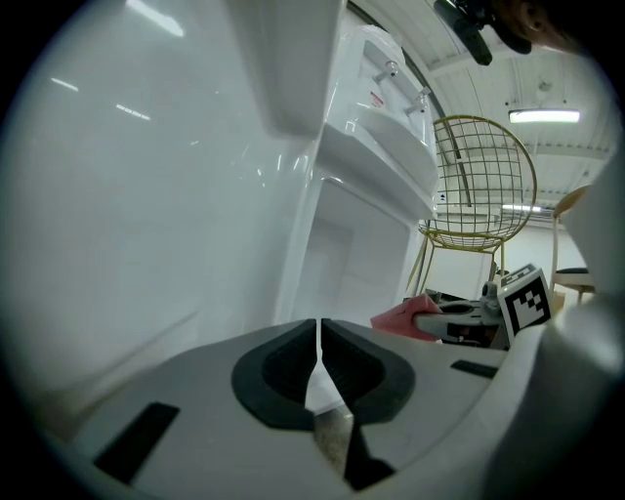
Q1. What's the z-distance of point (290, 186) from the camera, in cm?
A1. about 11.2 cm

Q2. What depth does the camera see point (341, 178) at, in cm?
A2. about 18.2 cm

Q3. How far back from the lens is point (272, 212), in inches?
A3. about 4.2 in

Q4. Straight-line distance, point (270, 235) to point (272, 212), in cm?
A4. about 1.8 cm

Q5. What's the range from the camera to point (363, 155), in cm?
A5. about 15.4 cm

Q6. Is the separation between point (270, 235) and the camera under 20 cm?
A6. yes

